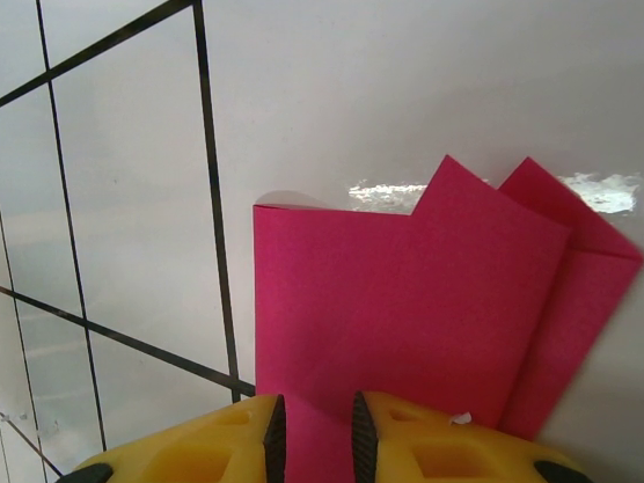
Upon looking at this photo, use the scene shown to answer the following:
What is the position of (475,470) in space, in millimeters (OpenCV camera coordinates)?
(23, 35, 69)

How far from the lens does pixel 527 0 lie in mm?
64

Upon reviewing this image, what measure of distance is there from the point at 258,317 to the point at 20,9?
0.561 feet

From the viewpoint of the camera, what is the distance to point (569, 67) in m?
0.06

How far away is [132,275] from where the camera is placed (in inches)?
6.02

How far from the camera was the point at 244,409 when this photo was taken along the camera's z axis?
0.08 metres

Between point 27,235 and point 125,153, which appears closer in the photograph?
point 125,153

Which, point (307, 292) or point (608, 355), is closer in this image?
point (608, 355)

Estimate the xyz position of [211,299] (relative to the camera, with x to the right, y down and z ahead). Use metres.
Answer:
(-0.030, 0.016, 0.125)

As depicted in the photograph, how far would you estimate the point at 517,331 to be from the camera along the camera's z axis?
7.0 centimetres

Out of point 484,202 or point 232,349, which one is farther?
point 232,349

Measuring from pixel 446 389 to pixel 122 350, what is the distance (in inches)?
5.20

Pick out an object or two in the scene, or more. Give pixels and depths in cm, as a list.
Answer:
- white gridded tabletop [115, 196]: 15.3 cm

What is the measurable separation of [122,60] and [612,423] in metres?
0.15

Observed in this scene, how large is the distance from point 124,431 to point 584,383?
6.76 inches

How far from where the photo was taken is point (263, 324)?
107 mm

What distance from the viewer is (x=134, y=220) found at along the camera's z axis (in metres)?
0.15

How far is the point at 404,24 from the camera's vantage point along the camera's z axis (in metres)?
0.08
